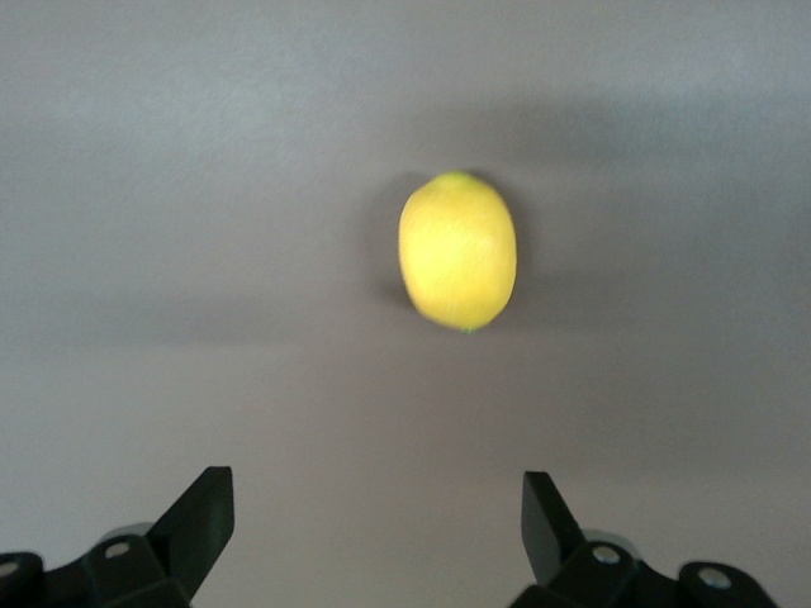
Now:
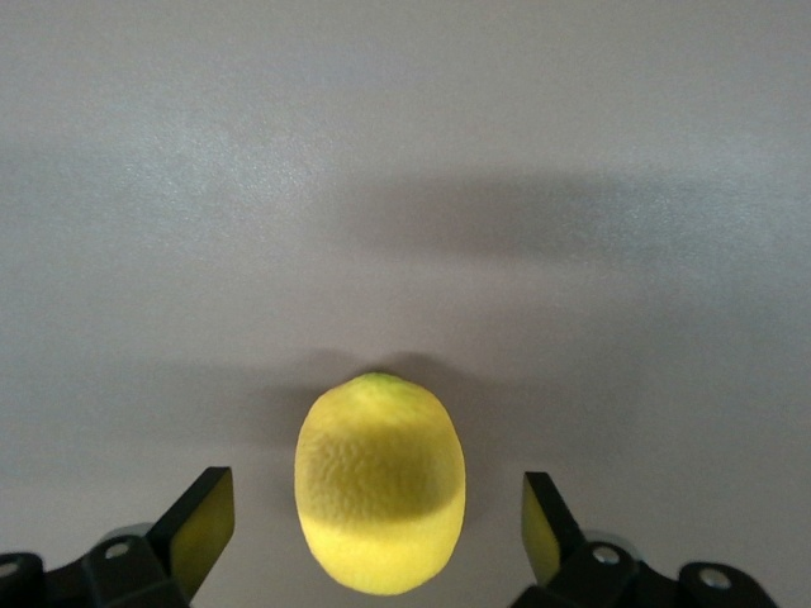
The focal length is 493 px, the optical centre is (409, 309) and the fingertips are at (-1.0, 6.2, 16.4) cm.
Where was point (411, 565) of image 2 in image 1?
[483, 296]
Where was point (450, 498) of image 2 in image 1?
[507, 250]
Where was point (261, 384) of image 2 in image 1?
[358, 194]
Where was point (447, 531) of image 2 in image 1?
[506, 274]
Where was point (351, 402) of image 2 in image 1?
[438, 188]
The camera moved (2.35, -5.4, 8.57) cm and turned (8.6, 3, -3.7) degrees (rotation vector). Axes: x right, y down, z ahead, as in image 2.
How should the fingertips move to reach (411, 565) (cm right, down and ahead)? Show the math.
Match in image 1: (483, 296)
Lens distortion: small
Without the rotation = (483, 296) rotated by (-8.6, -3, 3.7) degrees = (456, 374)
Disparity in y = 374 - 565 = -191 px
Pixels from centre = 374 - 309 = 65 px
Depth = (focal length × move down - pixels from centre × move ahead) / disparity = (493 × (-5.4) - 65 × 8.57) / (-191) = (-2662.2 - 557.05) / (-191) = -3219.25 / (-191) = 16.9 cm
Right of the camera = (x - centre x) × depth / focal length = (411 - 409) × 16.9 / 493 = 0.1 cm
Down from the camera = (y - centre y) × depth / focal length = (565 - 309) × 16.9 / 493 = 8.8 cm
Offset = (right, down, depth) - fingertips = (0.1, 8.8, 16.9) - (-1.0, 6.2, 16.4) = (1.1, 2.6, 0.5) cm
Between the fingers? no
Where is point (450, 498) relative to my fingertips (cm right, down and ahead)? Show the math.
Match in image 1: (507, 250)
Lens distortion: small
Without the rotation = (507, 250) rotated by (-8.6, -3, 3.7) degrees = (481, 330)
Disparity in y = 330 - 498 = -168 px
Pixels from centre = 330 - 309 = 21 px
Depth = (focal length × move down - pixels from centre × move ahead) / disparity = (493 × (-5.4) - 21 × 8.57) / (-168) = (-2662.2 - 179.97) / (-168) = -2842.17 / (-168) = 16.9 cm
Right of the camera = (x - centre x) × depth / focal length = (450 - 409) × 16.9 / 493 = 1.4 cm
Down from the camera = (y - centre y) × depth / focal length = (498 - 309) × 16.9 / 493 = 6.5 cm
Offset = (right, down, depth) - fingertips = (1.4, 6.5, 16.9) - (-1.0, 6.2, 16.4) = (2.4, 0.3, 0.5) cm
Between the fingers? maybe
